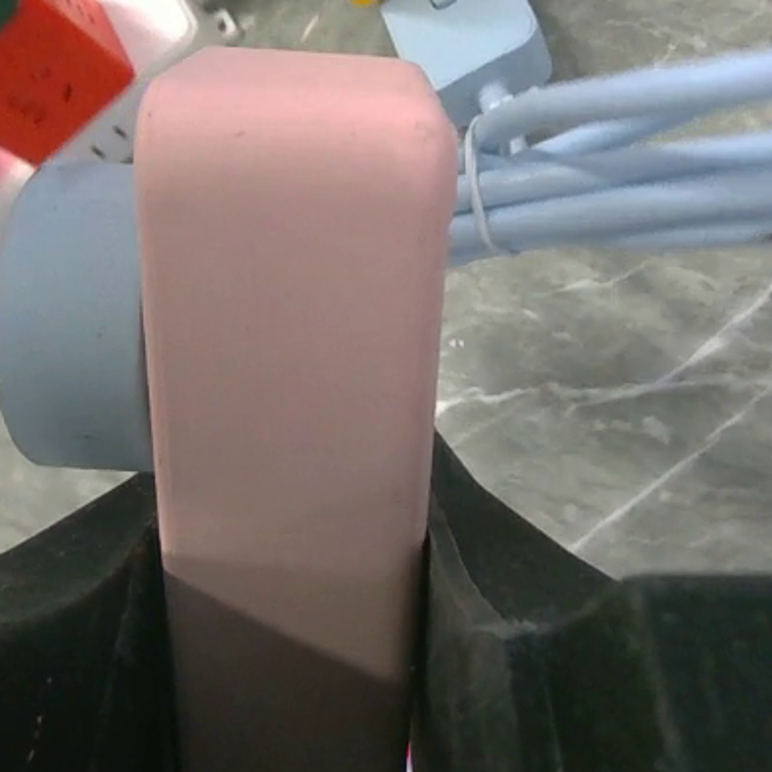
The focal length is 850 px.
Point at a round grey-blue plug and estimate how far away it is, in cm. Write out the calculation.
Pixel: (67, 352)
Edges: (57, 167), (75, 465)
Span in pixels = √((75 - 57)² + (465 - 167)²) = 299 px
Physical span ≈ 3.2 cm
Distance = focal length · physical span / span in pixels = 850 · 3.2 / 299 = 9.1 cm
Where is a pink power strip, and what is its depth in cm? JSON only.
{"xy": [285, 291], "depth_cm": 7.5}
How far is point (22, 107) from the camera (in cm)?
31.8
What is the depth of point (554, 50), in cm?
29.2
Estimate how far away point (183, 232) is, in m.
0.073
